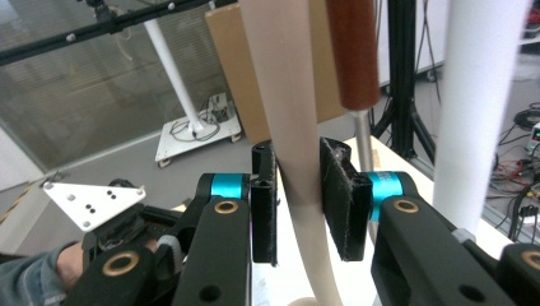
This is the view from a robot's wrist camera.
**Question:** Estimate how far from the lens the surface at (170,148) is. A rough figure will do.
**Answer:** 7 feet.

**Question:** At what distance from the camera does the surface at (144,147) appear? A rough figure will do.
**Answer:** 8 feet.

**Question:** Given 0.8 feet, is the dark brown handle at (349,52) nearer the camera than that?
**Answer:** Yes.

